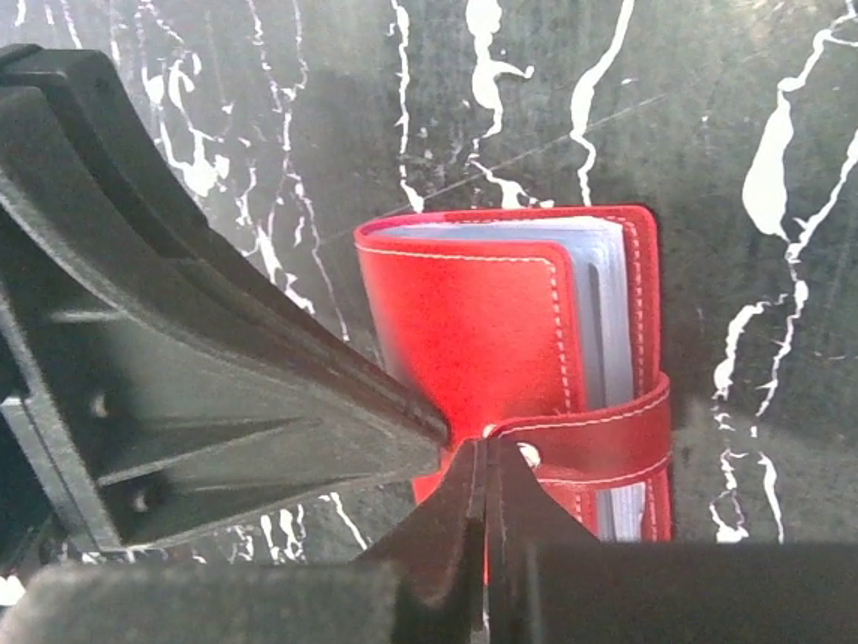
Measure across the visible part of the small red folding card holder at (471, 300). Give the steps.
Real size ≈ 6.5 cm
Edge pixels: (408, 383), (658, 370)
Size in the image = √((658 − 408)² + (383 − 370)²) = 250 px
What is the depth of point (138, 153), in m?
0.14
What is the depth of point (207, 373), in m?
0.14
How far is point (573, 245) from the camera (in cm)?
14.2
